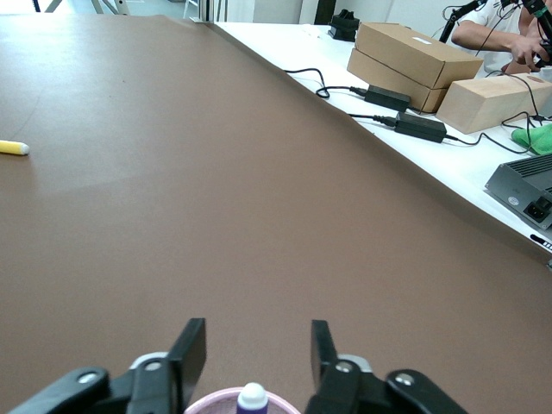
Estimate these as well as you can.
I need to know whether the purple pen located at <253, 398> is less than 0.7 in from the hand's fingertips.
No

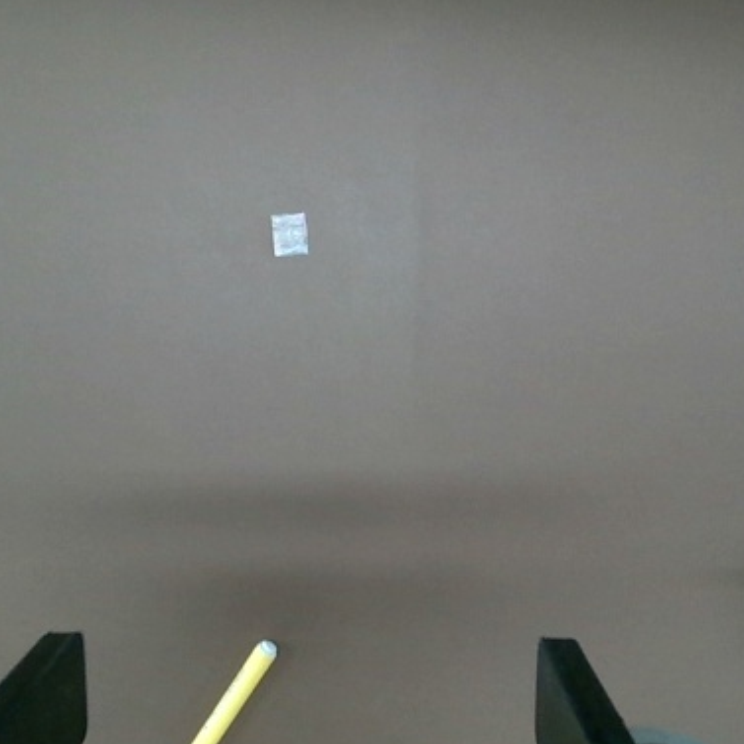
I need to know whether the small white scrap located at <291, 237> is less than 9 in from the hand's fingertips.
No

